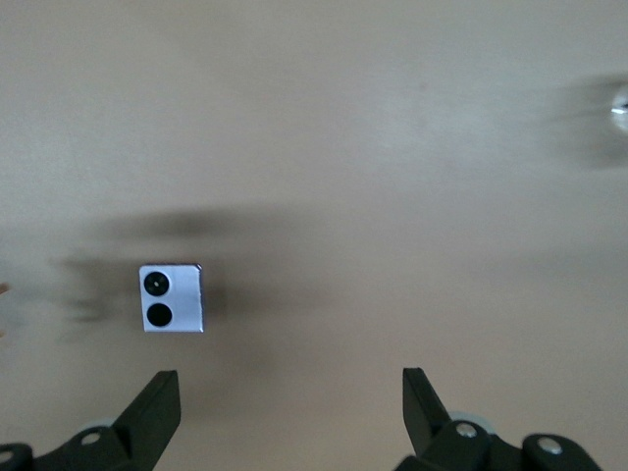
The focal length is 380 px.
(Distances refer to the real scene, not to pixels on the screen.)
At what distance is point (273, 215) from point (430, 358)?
0.884 feet

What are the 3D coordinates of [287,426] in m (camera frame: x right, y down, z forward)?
(-0.039, 0.253, 0.505)

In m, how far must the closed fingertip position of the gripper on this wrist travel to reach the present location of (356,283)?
0.312

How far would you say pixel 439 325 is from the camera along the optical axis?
476 mm

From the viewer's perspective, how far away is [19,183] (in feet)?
1.501

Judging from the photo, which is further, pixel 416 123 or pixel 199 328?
pixel 199 328

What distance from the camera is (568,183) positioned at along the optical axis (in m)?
0.443

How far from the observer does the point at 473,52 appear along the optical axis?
42.1cm

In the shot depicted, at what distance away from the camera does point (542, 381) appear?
48.5cm

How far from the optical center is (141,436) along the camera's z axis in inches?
4.62

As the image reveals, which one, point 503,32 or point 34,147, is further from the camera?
point 34,147

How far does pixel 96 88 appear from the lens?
43.7cm

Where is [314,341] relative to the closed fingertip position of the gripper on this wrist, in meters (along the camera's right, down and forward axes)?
(0.008, 0.074, 0.320)

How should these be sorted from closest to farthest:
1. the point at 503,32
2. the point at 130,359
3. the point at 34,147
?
the point at 503,32
the point at 34,147
the point at 130,359

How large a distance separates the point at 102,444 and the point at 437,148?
423 mm

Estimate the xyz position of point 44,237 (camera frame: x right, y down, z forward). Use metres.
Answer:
(-0.338, 0.001, 0.468)

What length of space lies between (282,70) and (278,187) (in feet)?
0.437

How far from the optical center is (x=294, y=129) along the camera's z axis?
17.33 inches

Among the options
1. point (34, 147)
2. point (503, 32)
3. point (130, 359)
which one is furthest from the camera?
point (130, 359)

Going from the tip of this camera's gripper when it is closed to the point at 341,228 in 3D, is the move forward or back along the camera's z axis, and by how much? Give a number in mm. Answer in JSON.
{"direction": "forward", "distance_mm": 295}

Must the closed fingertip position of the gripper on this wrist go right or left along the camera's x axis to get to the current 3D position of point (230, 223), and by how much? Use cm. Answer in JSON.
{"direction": "left", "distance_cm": 9.4}

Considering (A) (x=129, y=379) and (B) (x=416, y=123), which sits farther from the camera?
(A) (x=129, y=379)

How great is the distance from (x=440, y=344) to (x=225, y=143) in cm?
36.3

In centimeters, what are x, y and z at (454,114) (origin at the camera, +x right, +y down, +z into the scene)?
(15.8, -14.1, 43.3)

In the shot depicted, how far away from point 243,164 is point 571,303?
43.7 cm

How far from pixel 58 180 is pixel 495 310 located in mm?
559

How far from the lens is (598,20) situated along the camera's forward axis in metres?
0.412
